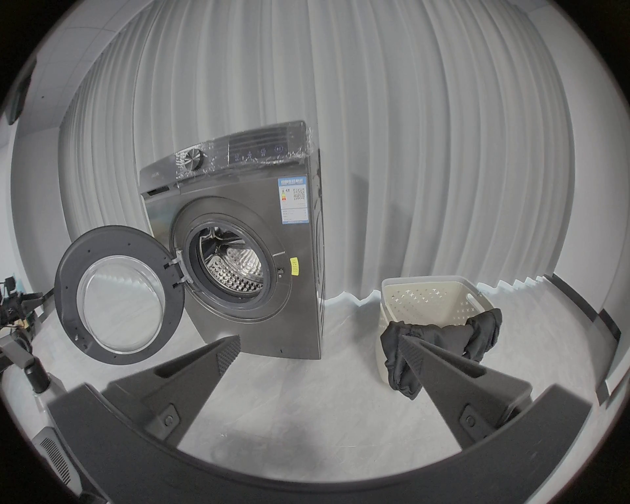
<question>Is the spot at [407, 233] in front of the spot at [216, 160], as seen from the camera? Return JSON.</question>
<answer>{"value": false}</answer>
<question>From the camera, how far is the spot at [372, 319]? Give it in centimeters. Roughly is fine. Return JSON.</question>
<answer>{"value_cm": 89}</answer>
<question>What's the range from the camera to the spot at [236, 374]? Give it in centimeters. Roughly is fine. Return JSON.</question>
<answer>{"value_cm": 61}</answer>
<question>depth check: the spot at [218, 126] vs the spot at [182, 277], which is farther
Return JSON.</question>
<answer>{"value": "spot at [218, 126]"}</answer>
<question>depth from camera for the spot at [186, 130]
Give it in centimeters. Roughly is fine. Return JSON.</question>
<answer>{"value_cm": 71}</answer>
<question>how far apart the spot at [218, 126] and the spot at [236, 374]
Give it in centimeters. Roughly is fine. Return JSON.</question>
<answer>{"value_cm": 124}</answer>
